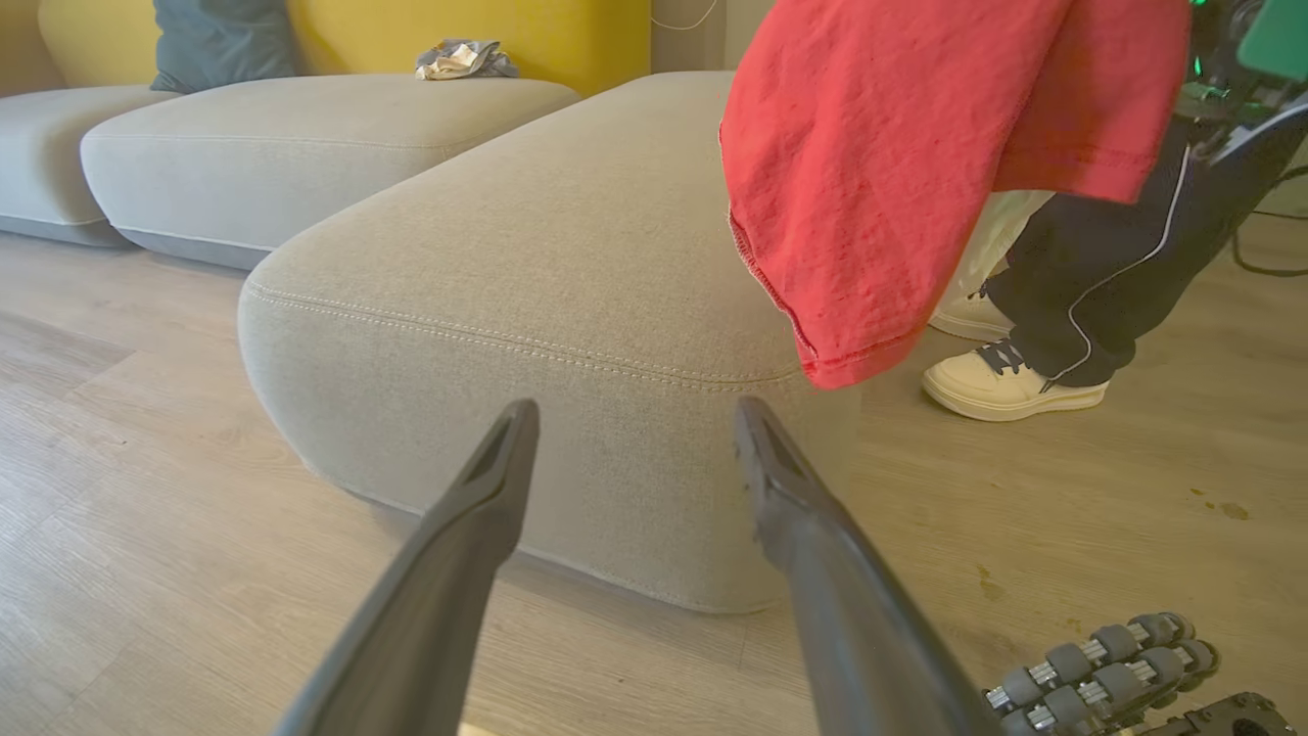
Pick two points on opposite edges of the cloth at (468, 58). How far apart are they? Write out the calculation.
Physical size: about 19.3 cm
Edge pixels: (417, 60), (507, 57)
Size in pixels = sqrt((507 - 417)^2 + (60 - 57)^2) = 90 px
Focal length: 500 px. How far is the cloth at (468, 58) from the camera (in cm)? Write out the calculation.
Depth = focal length * physical size / size in pixels = 500 * 19.3 / 90 = 107.2 cm
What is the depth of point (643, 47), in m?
1.28
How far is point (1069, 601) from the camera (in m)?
0.53
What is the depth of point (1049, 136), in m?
0.20
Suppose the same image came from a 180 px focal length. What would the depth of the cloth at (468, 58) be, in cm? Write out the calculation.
Depth = focal length * physical size / size in pixels = 180 * 19.3 / 90 = 38.6 cm
